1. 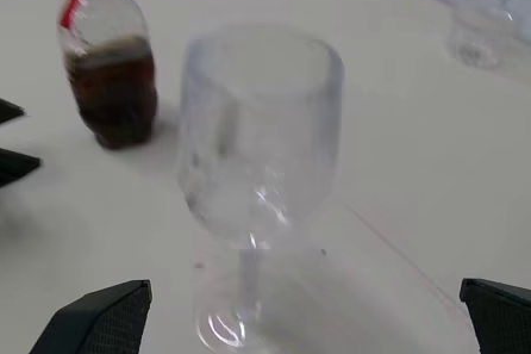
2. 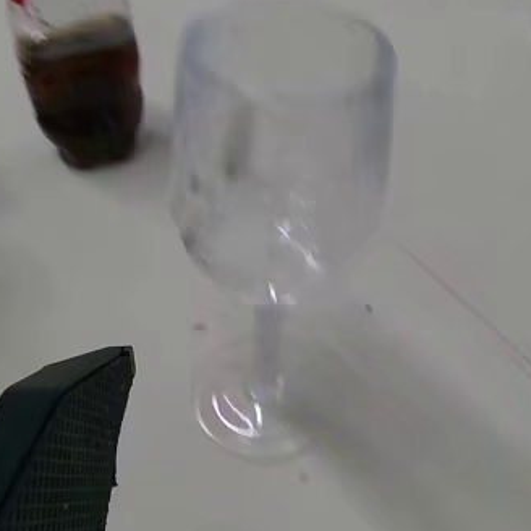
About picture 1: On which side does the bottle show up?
Left
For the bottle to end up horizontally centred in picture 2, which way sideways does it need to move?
Right
